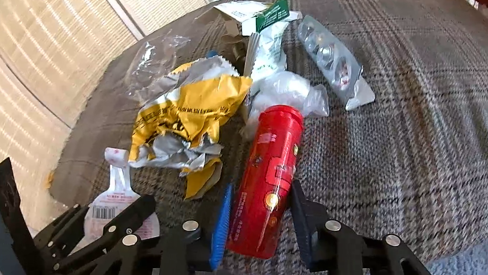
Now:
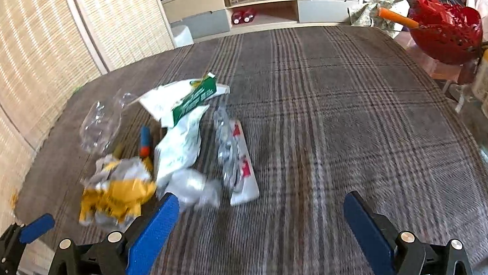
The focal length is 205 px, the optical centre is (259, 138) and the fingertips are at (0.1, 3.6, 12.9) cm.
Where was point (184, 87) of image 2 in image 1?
[258, 4]
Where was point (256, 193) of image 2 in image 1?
[371, 96]
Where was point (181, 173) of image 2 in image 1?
[279, 75]
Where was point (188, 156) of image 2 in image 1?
[278, 66]
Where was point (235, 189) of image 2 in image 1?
[349, 91]
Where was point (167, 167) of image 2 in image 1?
[258, 72]
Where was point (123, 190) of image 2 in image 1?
[203, 93]
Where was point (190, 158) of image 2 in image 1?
[280, 68]
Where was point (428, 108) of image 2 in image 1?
out of view
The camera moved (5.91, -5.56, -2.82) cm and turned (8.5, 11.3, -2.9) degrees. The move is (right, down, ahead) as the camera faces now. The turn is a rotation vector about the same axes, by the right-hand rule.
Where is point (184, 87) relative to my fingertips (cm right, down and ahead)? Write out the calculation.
In image 1: (258, 4)
Lens distortion: too large to triangulate
Estimated depth ≈ 23.8 cm
Right of the camera ≈ -9.3 cm
Down from the camera ≈ -6.3 cm
From the fingertips = (right, down, depth) − fingertips = (-9.3, -6.3, 23.8) − (0.1, 3.6, 12.9) = (-9.4, -9.9, 10.9) cm
Between the fingers? no
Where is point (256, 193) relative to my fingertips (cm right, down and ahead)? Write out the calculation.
In image 1: (371, 96)
Lens distortion: too large to triangulate
Estimated depth ≈ 18.0 cm
Right of the camera ≈ -0.2 cm
Down from the camera ≈ 5.0 cm
From the fingertips = (right, down, depth) − fingertips = (-0.2, 5.0, 18.0) − (0.1, 3.6, 12.9) = (-0.3, 1.4, 5.1) cm
Between the fingers? no
